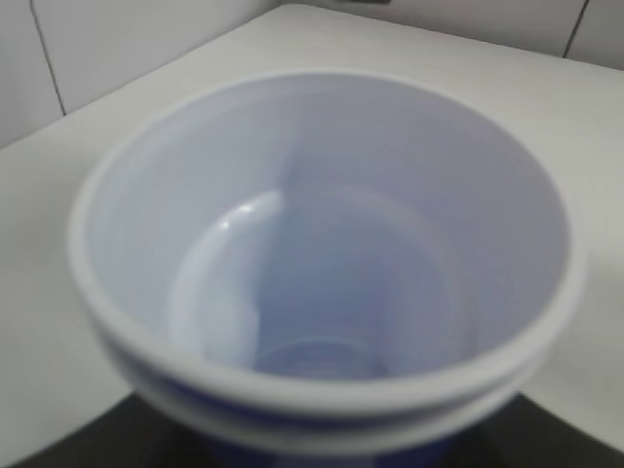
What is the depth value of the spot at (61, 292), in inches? Approximately 10.1in.
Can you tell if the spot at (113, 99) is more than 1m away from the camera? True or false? False.
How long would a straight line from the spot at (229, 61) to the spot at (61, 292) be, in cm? Approximately 31.8cm.
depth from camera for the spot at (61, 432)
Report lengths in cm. Approximately 20.1cm.
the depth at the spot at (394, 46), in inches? Approximately 22.2in.
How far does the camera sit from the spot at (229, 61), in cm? Approximately 49.8cm.
